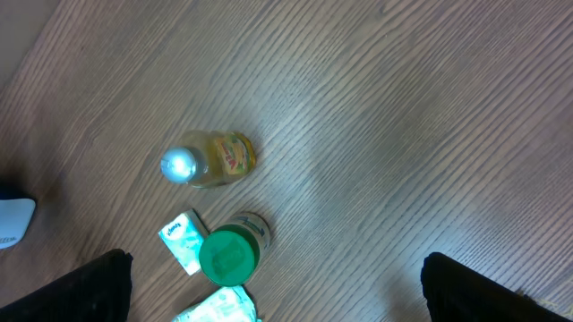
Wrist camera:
Prompt: Give me the side offset to the jar lid at pixel (227, 256), measured from the fingertips. Use millimeters.
Response: 64 millimeters left

Prompt: remaining fingertip advance to the jar lid at pixel (227, 256)? Use millimeters.
Response: 178 millimeters

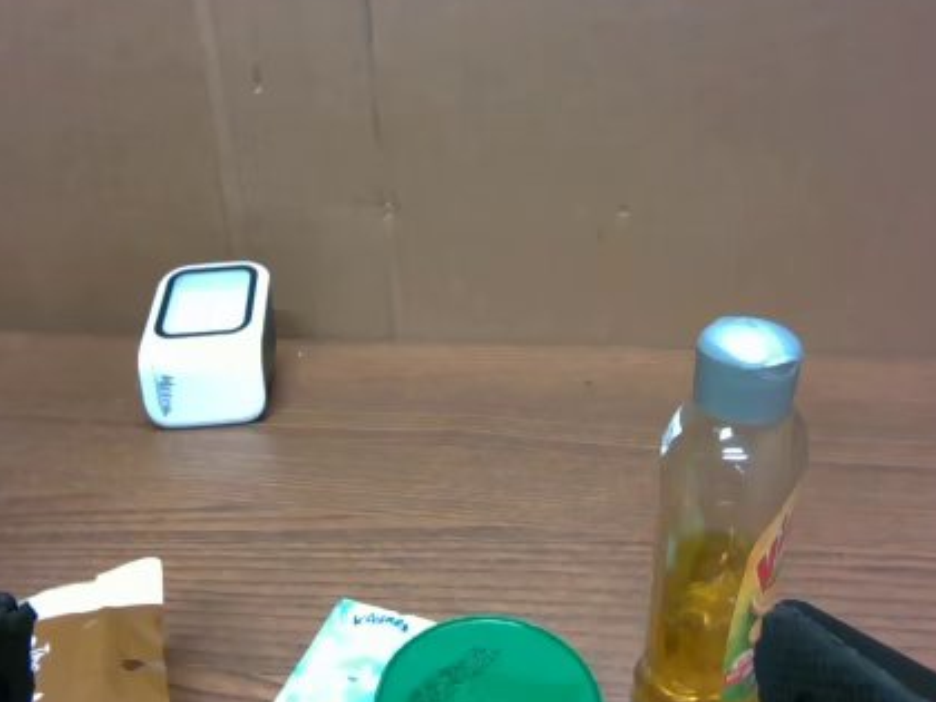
Prompt: Give me the side offset to the jar lid at pixel (491, 696), measured from the fingertips. Use millimeters.
Response: 22 millimeters right

Prompt: remaining fingertip advance to the jar lid at pixel (491, 696)? Use millimeters.
Response: 78 millimeters

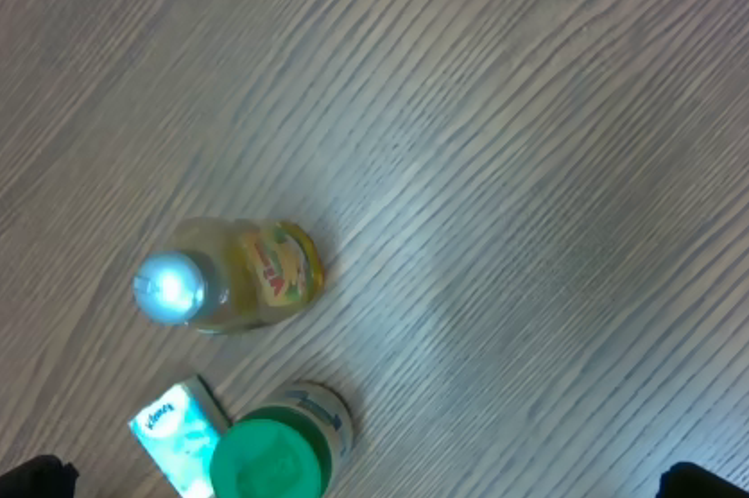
Prompt: Give me the side offset to the jar lid at pixel (267, 479), measured from the fingertips. Use millimeters.
Response: 64 millimeters left

Prompt: remaining fingertip advance to the jar lid at pixel (267, 479)? Use millimeters.
Response: 176 millimeters

